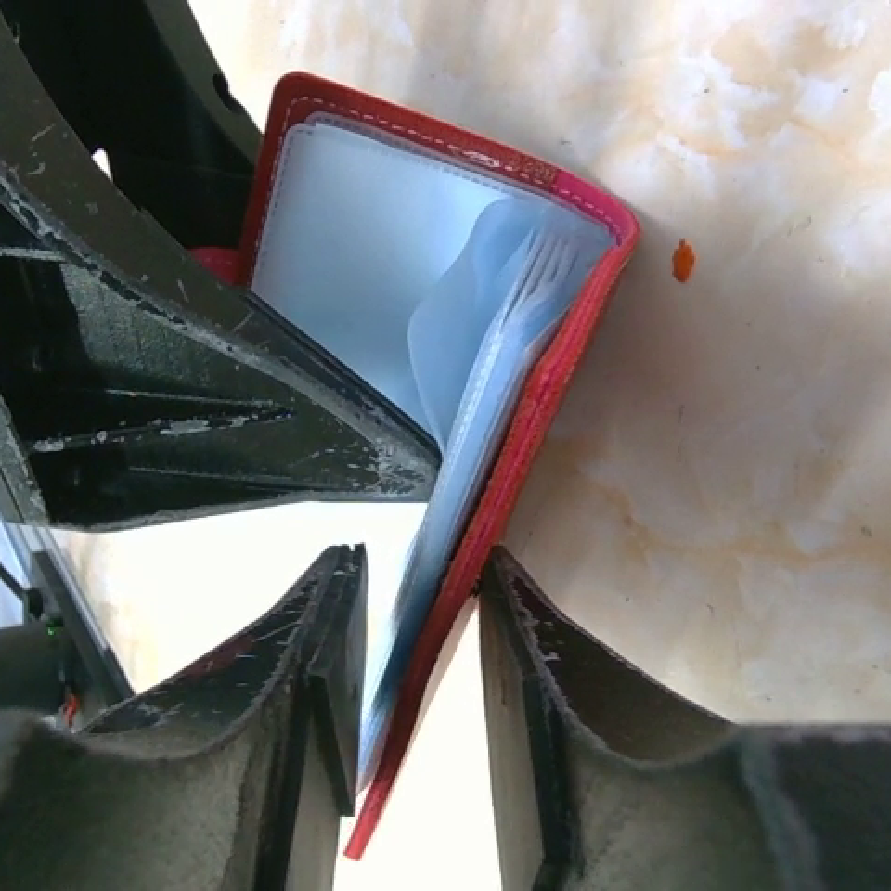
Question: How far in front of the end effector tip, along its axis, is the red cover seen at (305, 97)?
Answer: ~8.9 centimeters

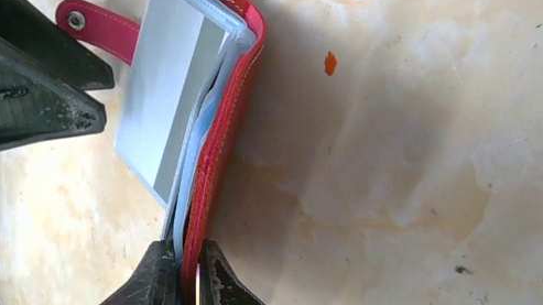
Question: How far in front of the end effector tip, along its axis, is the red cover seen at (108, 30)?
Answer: ~13.0 centimeters

